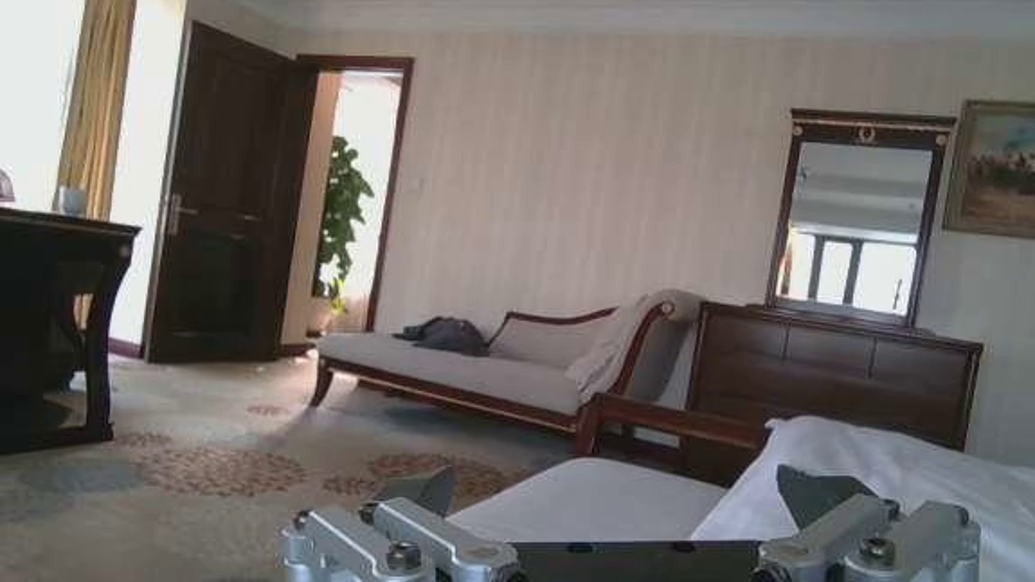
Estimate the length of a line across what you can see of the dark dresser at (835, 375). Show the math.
True size ≈ 115.0 cm
Opposite edges: (695, 355), (973, 395)
Size in pixels = √((973 - 695)² + (395 - 355)²) = 281 px
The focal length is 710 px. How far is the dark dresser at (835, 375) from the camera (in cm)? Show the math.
Depth = focal length × true size / size in pixels = 710 × 115.0 / 281 = 290.6 cm
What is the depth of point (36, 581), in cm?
160.1
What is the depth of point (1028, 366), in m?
3.210
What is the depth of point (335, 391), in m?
4.166
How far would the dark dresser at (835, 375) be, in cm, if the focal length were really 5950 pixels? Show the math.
Depth = focal length × true size / size in pixels = 5950 × 115.0 / 281 = 2435.1 cm
